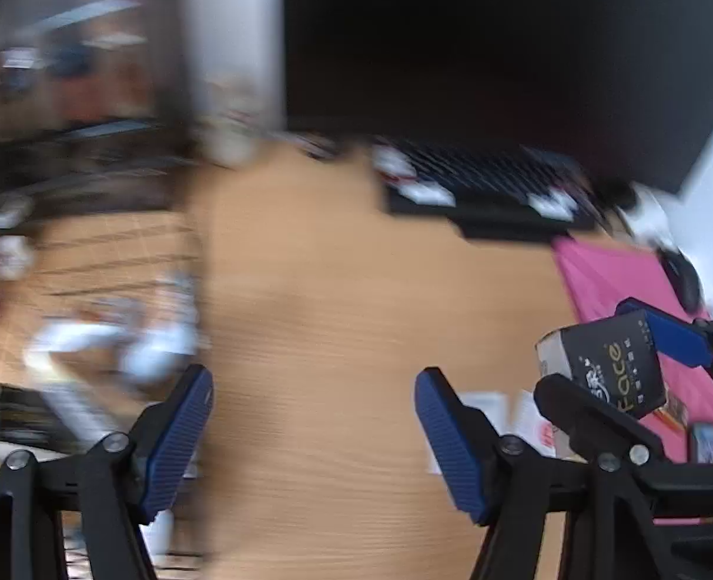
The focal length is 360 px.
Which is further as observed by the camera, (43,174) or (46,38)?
(43,174)

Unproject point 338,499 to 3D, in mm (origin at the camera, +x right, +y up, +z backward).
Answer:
(-8, -142, -217)

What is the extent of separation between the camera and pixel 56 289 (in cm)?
27.2

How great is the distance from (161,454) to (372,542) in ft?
0.648

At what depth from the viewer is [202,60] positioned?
342 mm

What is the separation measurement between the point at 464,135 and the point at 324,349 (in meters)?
0.221

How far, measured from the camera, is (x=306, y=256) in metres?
0.336

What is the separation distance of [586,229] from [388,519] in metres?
0.410

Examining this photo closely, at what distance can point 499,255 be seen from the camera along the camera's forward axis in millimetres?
366

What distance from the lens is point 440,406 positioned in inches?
3.74

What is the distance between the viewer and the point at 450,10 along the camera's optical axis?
0.199 meters

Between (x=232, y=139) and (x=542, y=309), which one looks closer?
(x=542, y=309)

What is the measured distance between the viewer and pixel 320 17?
204mm

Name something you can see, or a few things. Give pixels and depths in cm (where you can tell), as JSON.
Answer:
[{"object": "pink mat", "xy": [610, 281], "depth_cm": 36.6}, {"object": "wire basket", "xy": [110, 257]}, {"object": "dark monitor", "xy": [492, 22], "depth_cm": 20.5}, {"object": "black keyboard", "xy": [486, 187], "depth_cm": 39.1}, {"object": "mouse", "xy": [683, 275]}]

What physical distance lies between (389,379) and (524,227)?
0.256 meters

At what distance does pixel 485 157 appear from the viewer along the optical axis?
420mm

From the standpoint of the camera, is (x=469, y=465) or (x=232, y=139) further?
(x=232, y=139)

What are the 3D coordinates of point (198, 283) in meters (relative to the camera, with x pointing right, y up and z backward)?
(-0.140, 0.005, -0.302)
